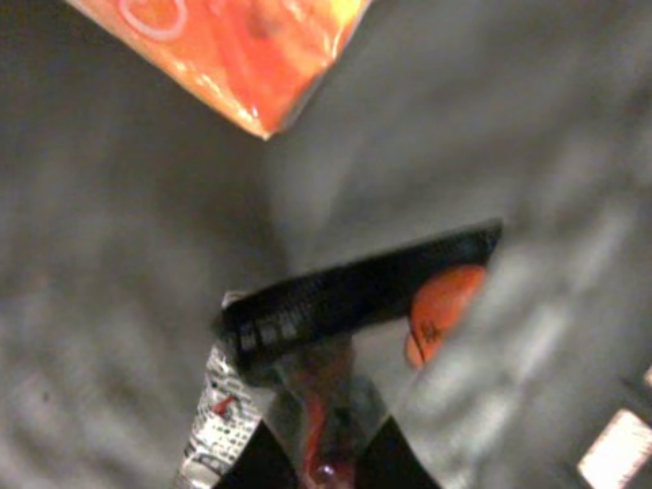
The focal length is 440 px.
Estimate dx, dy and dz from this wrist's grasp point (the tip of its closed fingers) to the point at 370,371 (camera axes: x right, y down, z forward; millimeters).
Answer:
(14, 6, 44)

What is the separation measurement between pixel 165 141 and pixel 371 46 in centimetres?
6.1

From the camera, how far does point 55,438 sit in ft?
0.49

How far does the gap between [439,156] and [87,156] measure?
97 millimetres

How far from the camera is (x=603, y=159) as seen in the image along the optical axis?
127 millimetres

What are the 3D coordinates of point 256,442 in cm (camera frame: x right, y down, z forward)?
(-1.1, 3.0, 6.7)

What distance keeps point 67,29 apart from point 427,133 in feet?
0.32

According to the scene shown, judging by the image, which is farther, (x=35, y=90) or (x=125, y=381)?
(x=125, y=381)

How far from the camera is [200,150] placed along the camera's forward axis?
0.399 ft

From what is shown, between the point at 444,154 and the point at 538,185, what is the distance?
30mm

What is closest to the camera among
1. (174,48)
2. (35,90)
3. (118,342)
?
(174,48)

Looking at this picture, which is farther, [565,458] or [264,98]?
[565,458]

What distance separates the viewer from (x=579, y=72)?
4.68 inches

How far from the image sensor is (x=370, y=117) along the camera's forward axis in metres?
0.12

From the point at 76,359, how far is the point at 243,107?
0.10 m

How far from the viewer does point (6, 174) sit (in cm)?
12.1

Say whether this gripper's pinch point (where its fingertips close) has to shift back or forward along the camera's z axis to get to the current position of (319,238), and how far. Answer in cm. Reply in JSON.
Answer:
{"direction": "forward", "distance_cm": 3.6}

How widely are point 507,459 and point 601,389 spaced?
44 mm

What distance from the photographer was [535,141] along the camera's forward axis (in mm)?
125

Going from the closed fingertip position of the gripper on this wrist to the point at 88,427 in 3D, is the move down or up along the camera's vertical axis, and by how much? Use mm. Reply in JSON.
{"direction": "down", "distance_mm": 28}

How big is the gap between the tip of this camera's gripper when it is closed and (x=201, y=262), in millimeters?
60

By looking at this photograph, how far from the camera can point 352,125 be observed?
0.397 ft

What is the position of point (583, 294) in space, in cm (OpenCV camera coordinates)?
(8.3, 1.6, 14.0)

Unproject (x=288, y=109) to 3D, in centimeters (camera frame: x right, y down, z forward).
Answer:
(-0.8, -2.9, 9.6)

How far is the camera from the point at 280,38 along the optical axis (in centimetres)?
8.9

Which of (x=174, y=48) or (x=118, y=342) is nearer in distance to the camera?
(x=174, y=48)

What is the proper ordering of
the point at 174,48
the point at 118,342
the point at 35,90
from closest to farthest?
the point at 174,48
the point at 35,90
the point at 118,342
